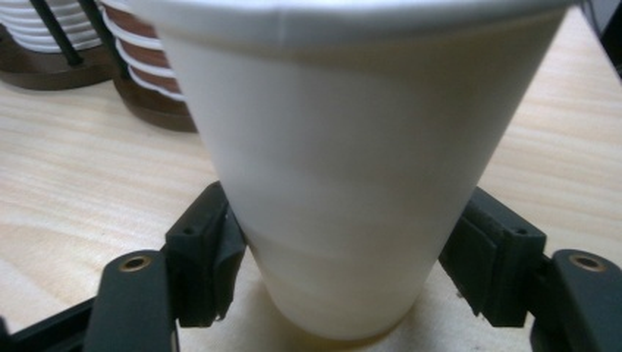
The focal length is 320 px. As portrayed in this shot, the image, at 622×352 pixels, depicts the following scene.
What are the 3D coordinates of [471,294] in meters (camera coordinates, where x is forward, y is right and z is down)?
(0.076, 0.038, 0.028)

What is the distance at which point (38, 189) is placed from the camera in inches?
5.61

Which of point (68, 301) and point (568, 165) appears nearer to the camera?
point (68, 301)

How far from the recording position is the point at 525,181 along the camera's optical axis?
0.458 ft

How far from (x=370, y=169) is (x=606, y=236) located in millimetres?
136

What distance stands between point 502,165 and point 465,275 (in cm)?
9.0

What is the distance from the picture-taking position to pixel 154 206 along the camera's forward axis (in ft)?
0.446

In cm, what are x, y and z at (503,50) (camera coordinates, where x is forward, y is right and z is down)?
(3.2, 1.9, -1.3)

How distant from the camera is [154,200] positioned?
13.8cm

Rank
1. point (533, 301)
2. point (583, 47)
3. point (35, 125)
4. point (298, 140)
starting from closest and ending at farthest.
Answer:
1. point (298, 140)
2. point (533, 301)
3. point (35, 125)
4. point (583, 47)

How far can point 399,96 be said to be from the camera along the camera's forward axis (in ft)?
0.109

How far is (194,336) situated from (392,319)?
64mm

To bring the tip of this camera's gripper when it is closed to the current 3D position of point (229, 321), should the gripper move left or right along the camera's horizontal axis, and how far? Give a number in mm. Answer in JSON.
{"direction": "left", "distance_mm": 36}

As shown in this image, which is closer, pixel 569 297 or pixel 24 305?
pixel 569 297

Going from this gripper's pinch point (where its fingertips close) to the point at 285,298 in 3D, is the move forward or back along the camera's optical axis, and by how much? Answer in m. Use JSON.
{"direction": "back", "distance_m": 0.032}

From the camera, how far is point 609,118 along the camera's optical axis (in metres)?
0.163

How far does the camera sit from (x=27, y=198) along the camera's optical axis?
139 mm

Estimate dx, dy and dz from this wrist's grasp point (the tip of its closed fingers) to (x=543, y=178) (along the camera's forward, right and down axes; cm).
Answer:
(2.8, 9.5, -0.6)

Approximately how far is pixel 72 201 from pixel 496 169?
0.620 feet

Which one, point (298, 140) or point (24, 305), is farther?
point (24, 305)

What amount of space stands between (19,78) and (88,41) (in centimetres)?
4.3

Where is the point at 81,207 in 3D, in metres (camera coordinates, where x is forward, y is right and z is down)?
(0.136, -0.098, 0.014)

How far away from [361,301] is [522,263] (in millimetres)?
34

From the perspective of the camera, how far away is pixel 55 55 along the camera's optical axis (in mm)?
188

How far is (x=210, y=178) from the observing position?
0.145 m

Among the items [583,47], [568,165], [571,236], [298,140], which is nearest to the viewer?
[298,140]

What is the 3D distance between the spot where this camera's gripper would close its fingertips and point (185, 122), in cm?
9.1
